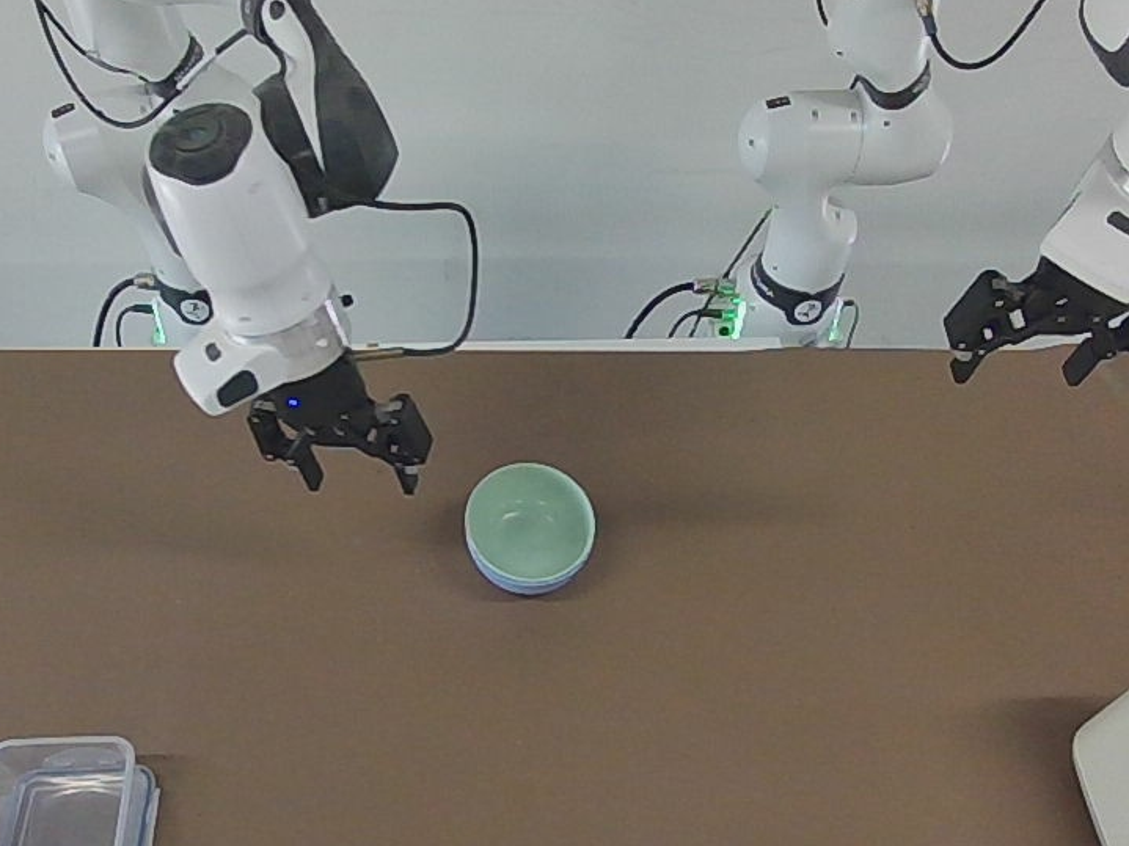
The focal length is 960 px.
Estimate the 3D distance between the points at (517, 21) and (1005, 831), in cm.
134.0
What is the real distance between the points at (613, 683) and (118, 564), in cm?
54.6
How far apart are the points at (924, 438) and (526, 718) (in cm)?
61.2
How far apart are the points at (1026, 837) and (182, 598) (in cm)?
85.9
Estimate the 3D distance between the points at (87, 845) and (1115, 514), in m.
1.15
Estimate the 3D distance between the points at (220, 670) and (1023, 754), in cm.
79.7
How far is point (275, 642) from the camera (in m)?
0.99
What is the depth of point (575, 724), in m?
0.95
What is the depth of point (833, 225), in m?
1.22
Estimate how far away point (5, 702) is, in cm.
94.9
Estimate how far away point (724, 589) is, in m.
1.04
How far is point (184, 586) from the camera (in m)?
1.03
